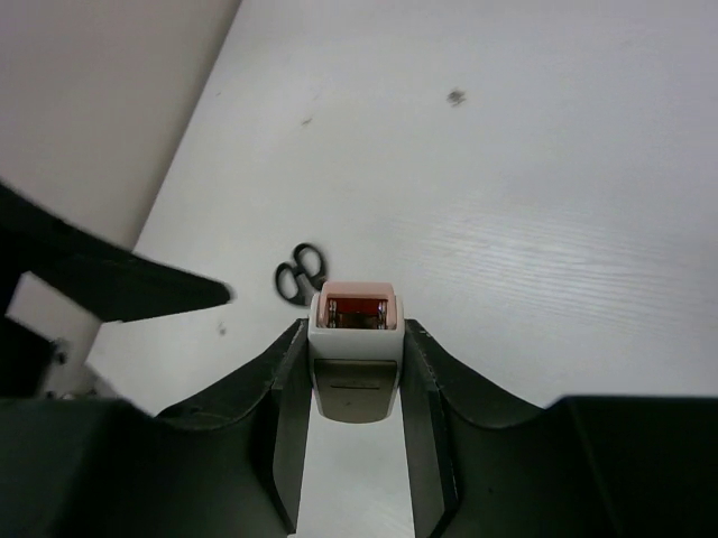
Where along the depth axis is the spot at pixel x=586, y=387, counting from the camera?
28.2 centimetres or so.
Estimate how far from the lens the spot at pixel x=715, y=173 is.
Maybe 27.6 centimetres.
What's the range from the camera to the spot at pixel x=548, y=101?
It's roughly 36.0 centimetres from the lens.
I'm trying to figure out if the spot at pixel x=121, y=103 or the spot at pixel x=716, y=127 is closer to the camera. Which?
I'd say the spot at pixel x=716, y=127.
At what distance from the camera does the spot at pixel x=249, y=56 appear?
67.9 centimetres from the camera.
